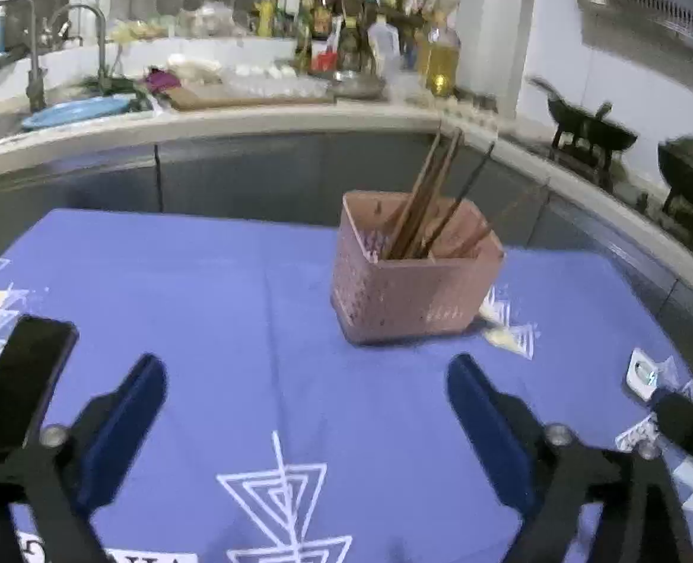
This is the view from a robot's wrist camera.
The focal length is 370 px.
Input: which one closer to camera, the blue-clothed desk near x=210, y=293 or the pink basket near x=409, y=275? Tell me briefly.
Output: The pink basket is in front.
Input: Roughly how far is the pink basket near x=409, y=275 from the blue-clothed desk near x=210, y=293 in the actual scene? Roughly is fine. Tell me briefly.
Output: My estimate is 213 mm.
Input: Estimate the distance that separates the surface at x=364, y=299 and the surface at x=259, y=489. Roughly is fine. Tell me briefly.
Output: Somewhere around 183 mm.
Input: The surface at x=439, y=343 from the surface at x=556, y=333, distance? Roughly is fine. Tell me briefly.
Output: The distance is about 194 mm.
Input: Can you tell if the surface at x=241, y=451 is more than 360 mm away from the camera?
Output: No
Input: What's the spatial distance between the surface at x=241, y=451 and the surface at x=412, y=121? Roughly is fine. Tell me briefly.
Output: 873 mm
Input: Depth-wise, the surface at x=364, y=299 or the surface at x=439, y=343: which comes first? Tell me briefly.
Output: Should be the surface at x=364, y=299.
